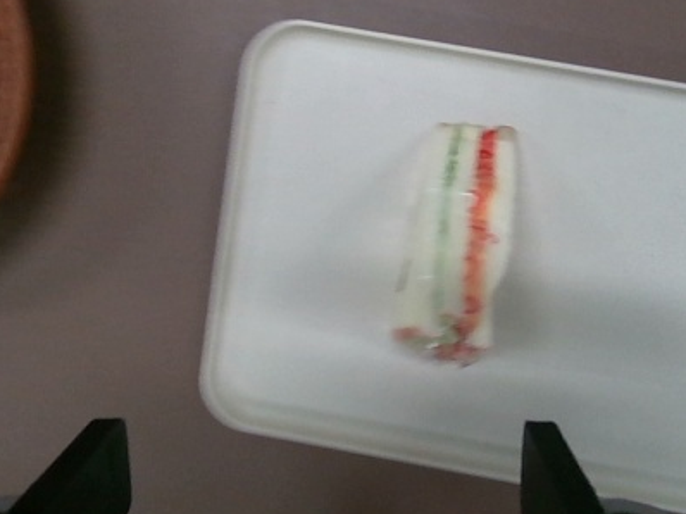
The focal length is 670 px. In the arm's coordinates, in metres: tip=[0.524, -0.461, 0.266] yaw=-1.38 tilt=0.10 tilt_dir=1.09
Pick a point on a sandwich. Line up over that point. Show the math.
Sandwich: pixel (457, 244)
Where the gripper would land: (390, 254)
Offset right in the image ≈ 0.041 m
Offset up in the image ≈ 0.010 m
Image right, in the arm's axes = (cos(yaw), sin(yaw)) = (cos(-1.38), sin(-1.38)) = (0.190, -0.982)
Image up, in the arm's axes = (-sin(yaw), cos(yaw)) = (0.982, 0.190)
Move = offset right * image right + offset up * image up = 0.041 * (0.190, -0.982) + 0.010 * (0.982, 0.190) = (0.018, -0.038) m
Target = tip + move = (0.524, -0.461) + (0.018, -0.038) = (0.542, -0.499) m
Length of the move = sqrt(0.018^2 + (-0.038)^2) = 0.042 m
Already lined up (within 0.02 m)? 0.042 >= 0.02, so no
